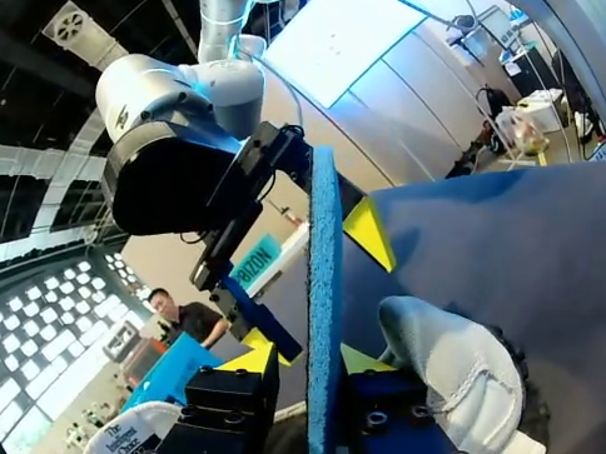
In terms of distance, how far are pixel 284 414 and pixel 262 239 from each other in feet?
4.854

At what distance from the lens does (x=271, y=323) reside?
169mm

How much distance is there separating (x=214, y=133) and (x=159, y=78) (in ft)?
0.338

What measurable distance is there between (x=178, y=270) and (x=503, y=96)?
11.212 ft

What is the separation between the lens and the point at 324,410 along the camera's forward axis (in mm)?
66

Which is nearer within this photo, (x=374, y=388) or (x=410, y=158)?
(x=374, y=388)

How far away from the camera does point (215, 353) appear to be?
2.567 feet

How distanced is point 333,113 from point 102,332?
6191 millimetres

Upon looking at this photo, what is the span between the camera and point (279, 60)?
163.3cm

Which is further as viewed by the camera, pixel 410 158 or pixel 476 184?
pixel 410 158

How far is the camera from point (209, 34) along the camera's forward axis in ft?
1.379

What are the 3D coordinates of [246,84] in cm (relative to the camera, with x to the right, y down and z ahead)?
(-7.0, -17.6, 28.7)

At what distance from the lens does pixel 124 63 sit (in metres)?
0.211

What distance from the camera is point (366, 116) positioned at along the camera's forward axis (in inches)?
78.12

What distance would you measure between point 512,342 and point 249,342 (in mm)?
187

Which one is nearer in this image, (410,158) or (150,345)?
(410,158)

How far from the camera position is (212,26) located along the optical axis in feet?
1.305

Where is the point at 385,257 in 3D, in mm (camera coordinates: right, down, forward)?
(41, 15, 128)

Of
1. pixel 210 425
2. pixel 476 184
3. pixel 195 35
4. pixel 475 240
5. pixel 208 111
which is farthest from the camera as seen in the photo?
pixel 195 35

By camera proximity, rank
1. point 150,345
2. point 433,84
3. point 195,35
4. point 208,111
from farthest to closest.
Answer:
1. point 195,35
2. point 150,345
3. point 433,84
4. point 208,111

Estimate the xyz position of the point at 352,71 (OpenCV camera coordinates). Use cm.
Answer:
(32.5, -104.9, 154.1)

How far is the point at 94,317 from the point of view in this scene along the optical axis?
4.365 metres

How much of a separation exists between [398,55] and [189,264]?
272.0 cm
